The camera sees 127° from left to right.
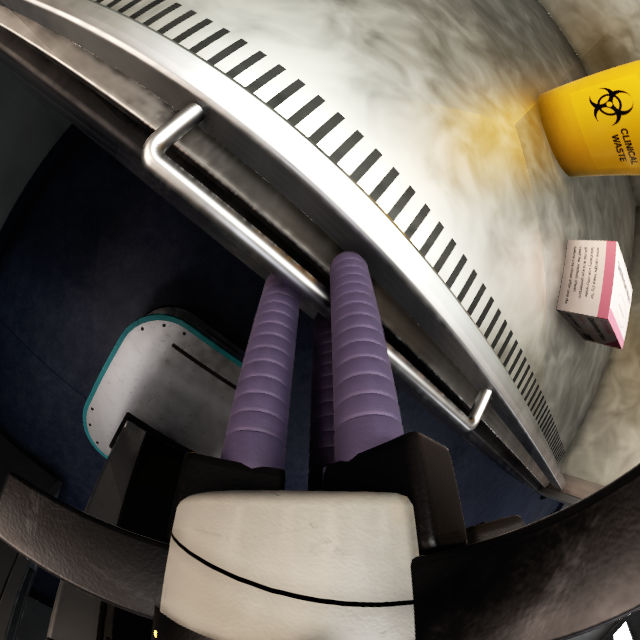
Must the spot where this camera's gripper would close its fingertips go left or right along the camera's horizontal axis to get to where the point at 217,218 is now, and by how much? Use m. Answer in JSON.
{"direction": "left", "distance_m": 0.038}

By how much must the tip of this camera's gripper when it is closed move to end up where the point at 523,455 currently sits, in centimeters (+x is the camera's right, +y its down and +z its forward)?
(27.1, 19.8, 14.7)

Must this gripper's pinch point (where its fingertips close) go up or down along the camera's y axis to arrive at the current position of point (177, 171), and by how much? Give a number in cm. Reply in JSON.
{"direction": "up", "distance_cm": 3.8}

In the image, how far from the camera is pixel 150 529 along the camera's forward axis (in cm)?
35.9

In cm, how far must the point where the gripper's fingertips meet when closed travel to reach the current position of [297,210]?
4.2

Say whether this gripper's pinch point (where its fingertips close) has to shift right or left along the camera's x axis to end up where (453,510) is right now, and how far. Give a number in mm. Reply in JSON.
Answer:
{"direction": "right", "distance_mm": 24}

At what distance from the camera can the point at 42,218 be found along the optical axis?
0.622m

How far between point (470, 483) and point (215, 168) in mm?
2249

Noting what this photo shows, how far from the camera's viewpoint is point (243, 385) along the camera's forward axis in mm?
79

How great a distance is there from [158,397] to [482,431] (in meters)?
0.703

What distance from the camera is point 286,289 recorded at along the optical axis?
116 millimetres

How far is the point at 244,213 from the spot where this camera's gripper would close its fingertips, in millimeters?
58

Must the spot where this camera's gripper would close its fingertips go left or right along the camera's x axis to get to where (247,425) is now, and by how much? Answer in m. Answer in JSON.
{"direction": "left", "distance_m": 0.019}

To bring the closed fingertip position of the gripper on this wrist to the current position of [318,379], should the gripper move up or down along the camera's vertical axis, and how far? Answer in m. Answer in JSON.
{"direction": "down", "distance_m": 0.040}

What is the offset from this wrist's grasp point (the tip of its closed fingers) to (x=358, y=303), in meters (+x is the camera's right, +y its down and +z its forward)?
(0.012, 0.012, -0.048)

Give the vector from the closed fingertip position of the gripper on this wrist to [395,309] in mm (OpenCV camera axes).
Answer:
(46, 11, 33)

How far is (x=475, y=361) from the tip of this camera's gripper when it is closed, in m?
0.104

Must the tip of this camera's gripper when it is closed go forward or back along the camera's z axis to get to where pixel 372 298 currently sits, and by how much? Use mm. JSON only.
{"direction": "back", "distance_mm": 41}

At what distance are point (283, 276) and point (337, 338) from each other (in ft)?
0.127

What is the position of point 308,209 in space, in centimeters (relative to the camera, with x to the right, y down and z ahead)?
(-0.5, -4.9, 12.2)
